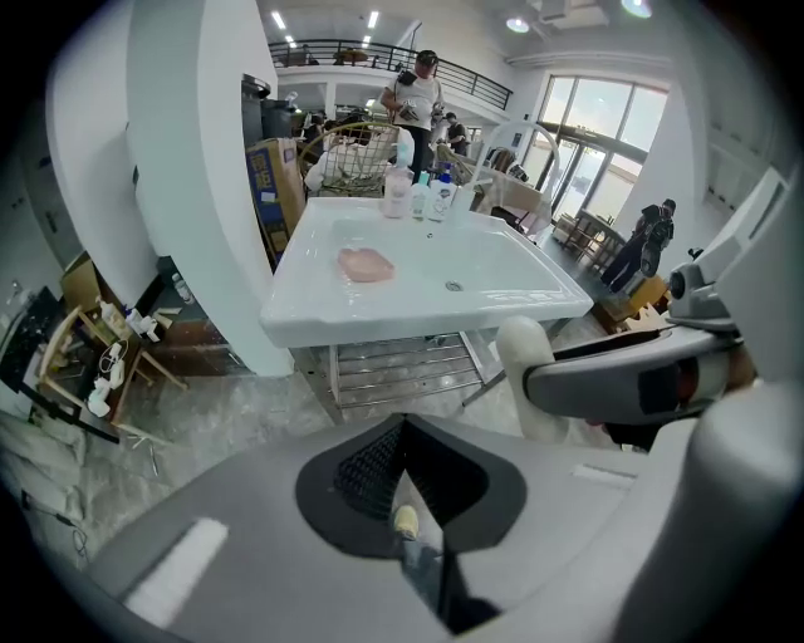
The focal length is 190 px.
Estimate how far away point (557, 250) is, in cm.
257.7
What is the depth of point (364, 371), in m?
1.037
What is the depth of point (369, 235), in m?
0.499
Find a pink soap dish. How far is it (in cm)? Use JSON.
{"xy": [364, 264], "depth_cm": 33.6}
